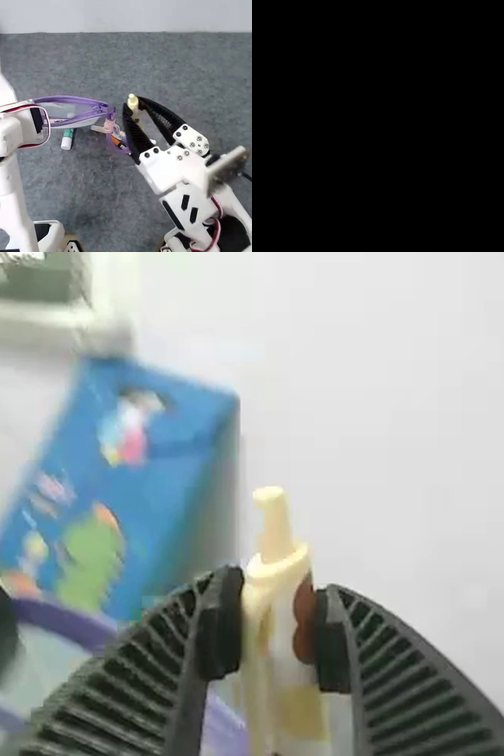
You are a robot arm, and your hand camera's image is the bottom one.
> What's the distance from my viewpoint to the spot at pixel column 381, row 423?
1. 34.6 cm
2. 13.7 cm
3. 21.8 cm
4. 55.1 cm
4.
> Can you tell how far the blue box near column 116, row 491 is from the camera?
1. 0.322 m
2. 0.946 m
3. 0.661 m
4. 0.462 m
3.
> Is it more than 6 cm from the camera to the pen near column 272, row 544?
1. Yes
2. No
1.
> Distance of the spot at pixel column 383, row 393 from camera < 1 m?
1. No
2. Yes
2.
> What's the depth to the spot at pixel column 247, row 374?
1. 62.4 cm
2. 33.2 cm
1.
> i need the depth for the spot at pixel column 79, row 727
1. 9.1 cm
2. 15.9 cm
1.
